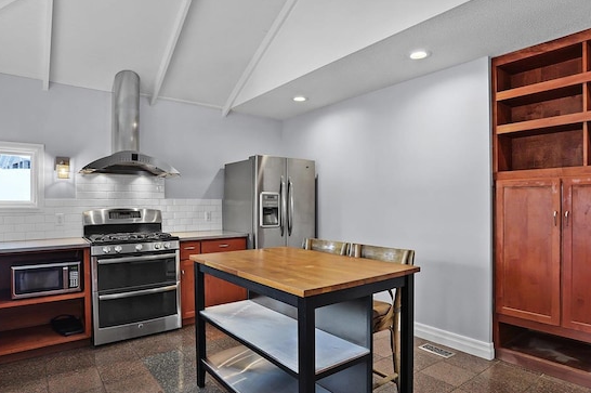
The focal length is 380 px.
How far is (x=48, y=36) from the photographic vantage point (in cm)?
345

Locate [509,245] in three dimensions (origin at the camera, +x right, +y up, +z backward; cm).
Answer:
(172, -39, -297)

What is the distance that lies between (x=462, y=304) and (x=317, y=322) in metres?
1.62

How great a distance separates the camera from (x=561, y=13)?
2390 millimetres

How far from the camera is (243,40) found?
391 cm

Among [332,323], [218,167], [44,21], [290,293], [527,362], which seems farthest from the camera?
[218,167]

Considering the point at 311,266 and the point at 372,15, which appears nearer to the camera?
the point at 311,266

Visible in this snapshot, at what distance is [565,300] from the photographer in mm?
2651

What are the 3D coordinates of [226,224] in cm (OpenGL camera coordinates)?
(-87, -36, -492)

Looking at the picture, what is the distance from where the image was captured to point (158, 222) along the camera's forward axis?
4467mm

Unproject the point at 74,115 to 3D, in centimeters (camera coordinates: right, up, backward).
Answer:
(-230, 84, -412)

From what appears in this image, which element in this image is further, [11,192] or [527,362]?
[11,192]

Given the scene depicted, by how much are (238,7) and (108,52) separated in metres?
1.39

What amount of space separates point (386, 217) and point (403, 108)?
1102mm

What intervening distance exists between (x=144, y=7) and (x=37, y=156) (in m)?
1.83

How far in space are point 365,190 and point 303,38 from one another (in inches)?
65.5

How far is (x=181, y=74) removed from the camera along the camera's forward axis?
4264 mm

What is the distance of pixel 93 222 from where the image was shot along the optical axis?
410 centimetres

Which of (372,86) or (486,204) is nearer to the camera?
(486,204)

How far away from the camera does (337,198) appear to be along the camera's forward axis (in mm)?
4556

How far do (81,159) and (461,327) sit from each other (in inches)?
161

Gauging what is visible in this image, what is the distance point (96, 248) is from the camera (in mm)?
3454

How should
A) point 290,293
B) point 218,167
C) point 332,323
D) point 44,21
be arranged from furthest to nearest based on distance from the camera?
point 218,167 → point 44,21 → point 332,323 → point 290,293
